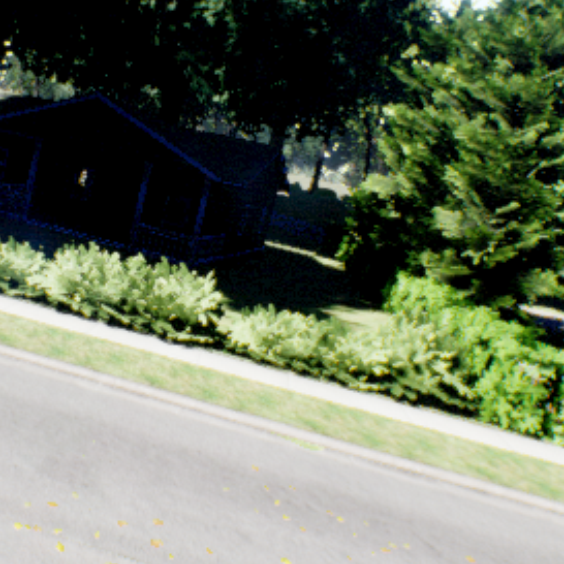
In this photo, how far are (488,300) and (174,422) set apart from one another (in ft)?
56.9

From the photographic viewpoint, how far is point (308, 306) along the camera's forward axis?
77.0 ft

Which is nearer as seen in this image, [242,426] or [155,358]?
[242,426]

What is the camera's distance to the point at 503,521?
393 inches

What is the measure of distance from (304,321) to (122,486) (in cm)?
792

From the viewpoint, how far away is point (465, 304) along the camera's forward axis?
1979 cm

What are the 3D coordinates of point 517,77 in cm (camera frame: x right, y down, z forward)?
(773, -707, 2376)

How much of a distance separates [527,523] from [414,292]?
12552 mm

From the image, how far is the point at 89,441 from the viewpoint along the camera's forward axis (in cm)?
838

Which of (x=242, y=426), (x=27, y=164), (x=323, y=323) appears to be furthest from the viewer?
(x=27, y=164)

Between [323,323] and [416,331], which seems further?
[416,331]

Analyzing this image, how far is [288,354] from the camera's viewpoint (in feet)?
46.2

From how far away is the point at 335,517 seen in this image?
27.8 feet

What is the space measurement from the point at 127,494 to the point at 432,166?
77.1ft

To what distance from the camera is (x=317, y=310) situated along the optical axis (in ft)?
75.6

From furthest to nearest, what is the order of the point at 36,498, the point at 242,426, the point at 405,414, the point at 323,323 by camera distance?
1. the point at 323,323
2. the point at 405,414
3. the point at 242,426
4. the point at 36,498

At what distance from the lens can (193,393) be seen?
11.0 meters

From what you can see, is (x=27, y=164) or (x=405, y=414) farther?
(x=27, y=164)

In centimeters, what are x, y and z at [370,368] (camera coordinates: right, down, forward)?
(165, 168, 1426)

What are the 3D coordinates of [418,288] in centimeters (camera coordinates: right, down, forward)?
(403, 6, 2201)

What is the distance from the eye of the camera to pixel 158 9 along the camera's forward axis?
37.7m

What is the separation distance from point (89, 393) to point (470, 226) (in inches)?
719

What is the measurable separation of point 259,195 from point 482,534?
26649 mm
